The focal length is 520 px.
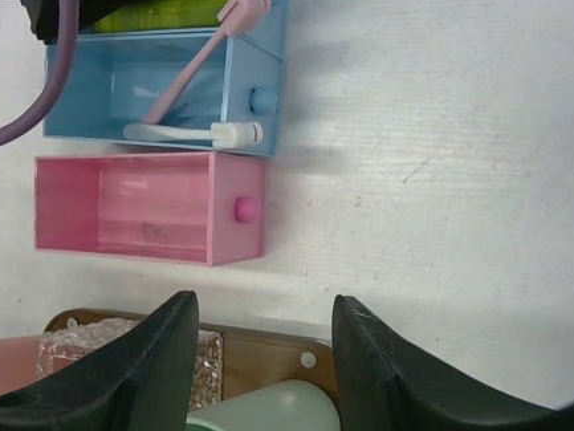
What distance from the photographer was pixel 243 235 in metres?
0.37

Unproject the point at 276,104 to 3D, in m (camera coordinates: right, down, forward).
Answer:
(-0.008, -0.082, 0.392)

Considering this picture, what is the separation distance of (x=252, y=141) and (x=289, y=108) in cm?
9.1

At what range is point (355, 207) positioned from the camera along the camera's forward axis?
37.2cm

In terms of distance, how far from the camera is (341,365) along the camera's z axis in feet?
0.41

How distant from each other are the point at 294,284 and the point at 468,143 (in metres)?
0.16

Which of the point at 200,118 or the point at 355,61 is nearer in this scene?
the point at 355,61

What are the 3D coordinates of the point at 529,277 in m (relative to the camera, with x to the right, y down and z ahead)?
(0.151, 0.039, 0.326)

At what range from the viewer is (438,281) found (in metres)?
0.35

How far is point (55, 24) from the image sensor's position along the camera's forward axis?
335 mm

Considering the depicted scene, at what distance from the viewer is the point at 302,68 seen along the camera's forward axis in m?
0.39

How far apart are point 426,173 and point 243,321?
0.18 m

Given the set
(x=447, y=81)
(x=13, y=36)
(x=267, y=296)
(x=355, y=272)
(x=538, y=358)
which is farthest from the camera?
(x=13, y=36)

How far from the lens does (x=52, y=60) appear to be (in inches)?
15.36

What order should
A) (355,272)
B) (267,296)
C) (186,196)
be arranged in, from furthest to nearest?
(186,196)
(267,296)
(355,272)

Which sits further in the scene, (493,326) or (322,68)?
(322,68)

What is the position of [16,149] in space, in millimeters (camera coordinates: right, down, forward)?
(-269, -66, 513)

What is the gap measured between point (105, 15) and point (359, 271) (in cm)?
26.2

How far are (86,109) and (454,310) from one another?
0.33 meters

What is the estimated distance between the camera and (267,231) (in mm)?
400

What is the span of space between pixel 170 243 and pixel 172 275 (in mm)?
27

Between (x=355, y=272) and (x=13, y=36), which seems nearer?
(x=355, y=272)

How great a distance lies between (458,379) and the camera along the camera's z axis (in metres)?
0.09
